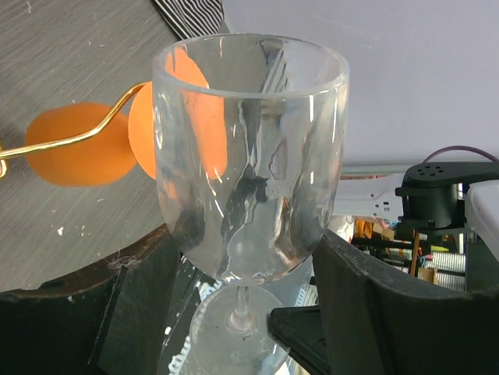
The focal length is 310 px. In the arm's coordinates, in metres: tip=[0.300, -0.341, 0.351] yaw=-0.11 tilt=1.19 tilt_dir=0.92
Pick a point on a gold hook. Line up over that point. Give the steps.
Gold hook: at (19, 151)
Spot straight below the gripper: (21, 207)
Gap right in the image ≈ -0.071 m
Gap up in the image ≈ 0.033 m
Image right, in the arm's axes = (cos(yaw), sin(yaw)) = (cos(-0.11), sin(-0.11)) = (0.994, -0.110)
Image up, in the arm's axes = (-sin(yaw), cos(yaw)) = (0.110, 0.994)
Move = gap right × image right + gap up × image up = -0.071 × (0.994, -0.110) + 0.033 × (0.110, 0.994) = (-0.067, 0.041) m
New position = tip + move = (0.300, -0.341) + (-0.067, 0.041) = (0.233, -0.300) m
Length of the move = √((-0.067)² + 0.041²) = 0.079 m
Already lined up (within 0.02 m)? 0.079 ≥ 0.02, so no
